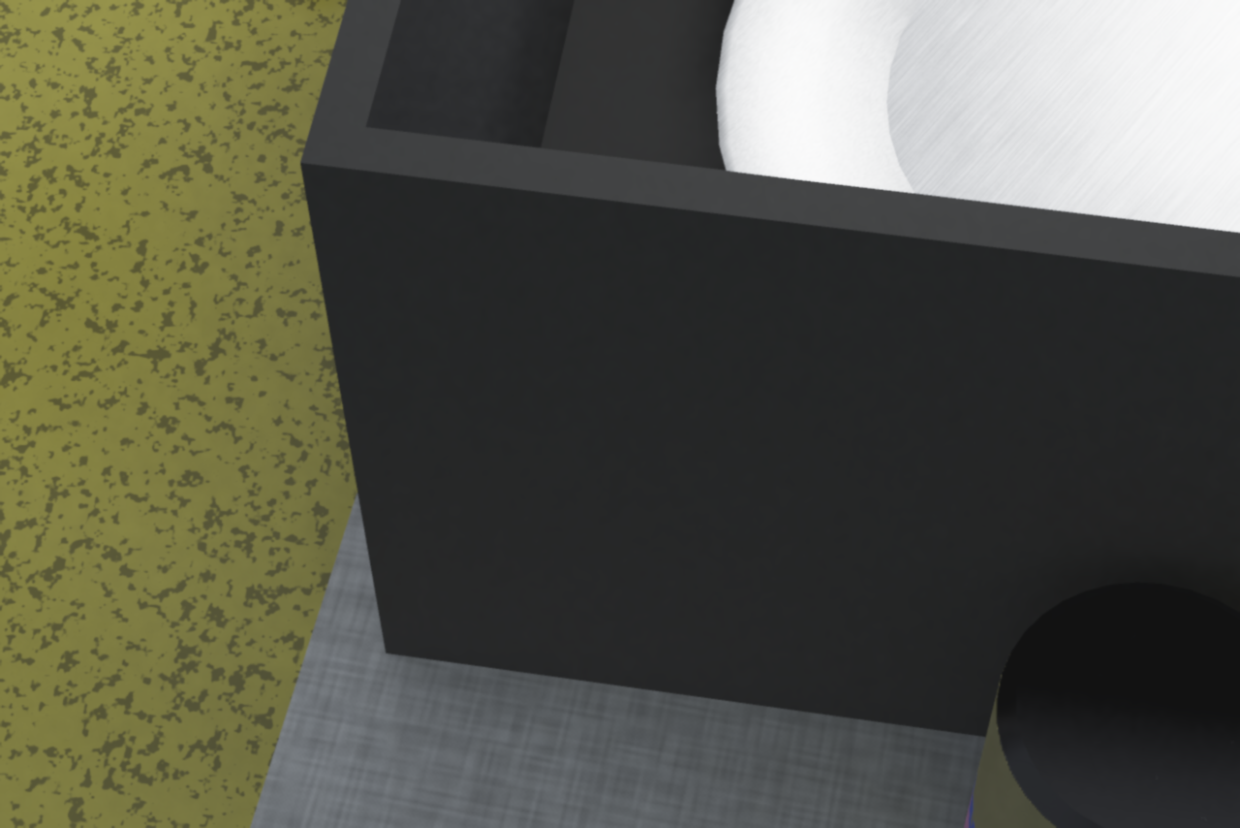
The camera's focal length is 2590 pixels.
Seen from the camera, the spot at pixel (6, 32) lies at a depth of 87 cm.
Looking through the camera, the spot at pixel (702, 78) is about 85 cm away.
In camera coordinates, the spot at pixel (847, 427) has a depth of 60 cm.
